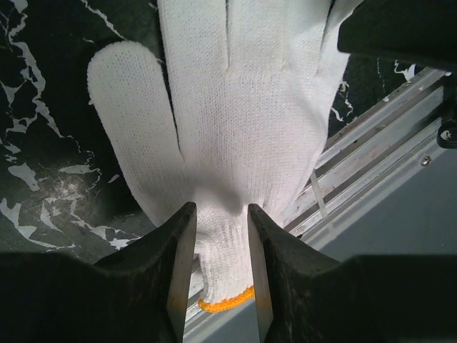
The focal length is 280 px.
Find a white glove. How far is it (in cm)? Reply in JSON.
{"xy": [255, 67], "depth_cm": 13.2}
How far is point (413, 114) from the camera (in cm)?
21.7
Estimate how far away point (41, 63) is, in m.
0.10
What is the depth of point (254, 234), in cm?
11.1
